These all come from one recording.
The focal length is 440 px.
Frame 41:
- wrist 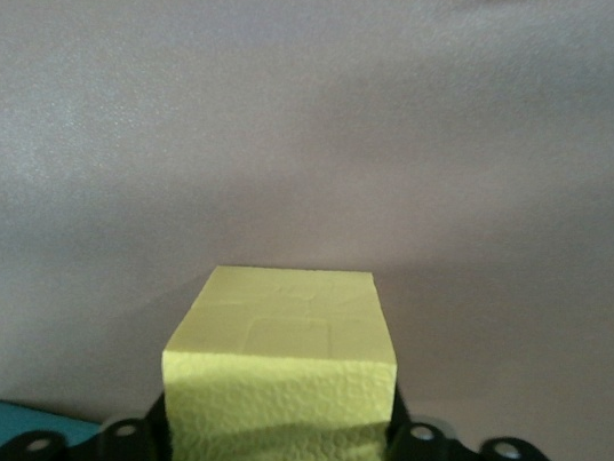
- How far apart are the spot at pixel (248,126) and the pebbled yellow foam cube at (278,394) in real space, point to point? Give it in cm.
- Looks like 9.1 cm.
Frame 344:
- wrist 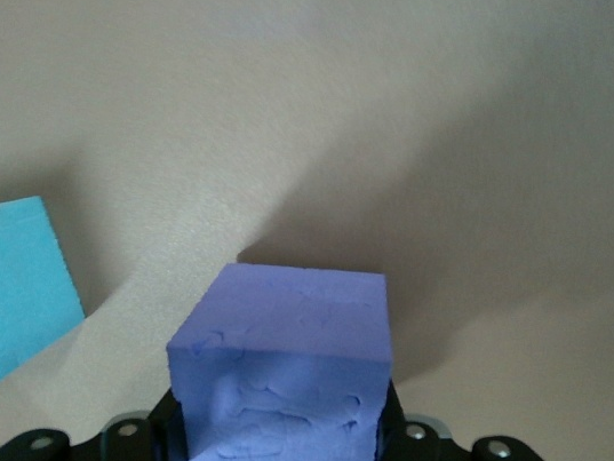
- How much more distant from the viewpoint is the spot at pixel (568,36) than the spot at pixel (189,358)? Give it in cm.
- Depth difference is 2.0 cm.
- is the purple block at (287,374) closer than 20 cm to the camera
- Yes
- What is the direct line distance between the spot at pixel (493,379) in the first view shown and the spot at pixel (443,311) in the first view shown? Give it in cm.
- That's roughly 3.8 cm.
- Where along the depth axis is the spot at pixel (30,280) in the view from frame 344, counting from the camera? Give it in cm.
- Roughly 17.8 cm from the viewpoint.
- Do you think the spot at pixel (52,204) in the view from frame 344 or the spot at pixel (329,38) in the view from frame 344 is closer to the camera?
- The spot at pixel (329,38) in the view from frame 344, it seems.
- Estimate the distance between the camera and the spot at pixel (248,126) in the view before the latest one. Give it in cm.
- About 15.8 cm.
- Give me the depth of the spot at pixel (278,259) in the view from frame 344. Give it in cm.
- 18.1 cm.
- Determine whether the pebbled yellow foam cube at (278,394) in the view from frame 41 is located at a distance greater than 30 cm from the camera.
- No
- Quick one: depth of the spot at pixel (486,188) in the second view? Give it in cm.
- Maybe 15.9 cm.
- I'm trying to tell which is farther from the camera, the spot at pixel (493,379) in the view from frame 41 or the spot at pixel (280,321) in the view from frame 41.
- The spot at pixel (493,379) in the view from frame 41.
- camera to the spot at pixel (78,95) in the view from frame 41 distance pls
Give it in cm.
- It's roughly 15.7 cm from the lens.
